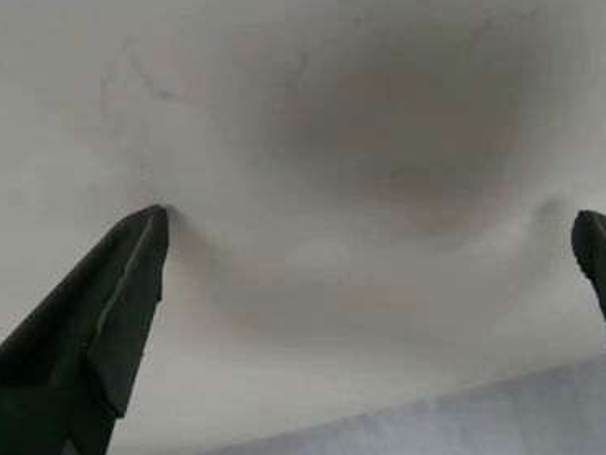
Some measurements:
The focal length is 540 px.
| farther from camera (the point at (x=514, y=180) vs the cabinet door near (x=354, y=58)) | the point at (x=514, y=180) |
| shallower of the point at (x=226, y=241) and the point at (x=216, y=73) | the point at (x=216, y=73) |
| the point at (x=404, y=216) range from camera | 20.0 cm |
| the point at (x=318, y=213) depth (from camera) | 18.9 cm |
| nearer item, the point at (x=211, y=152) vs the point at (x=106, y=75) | the point at (x=106, y=75) |
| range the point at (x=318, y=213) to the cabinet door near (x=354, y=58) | 7.1 cm |
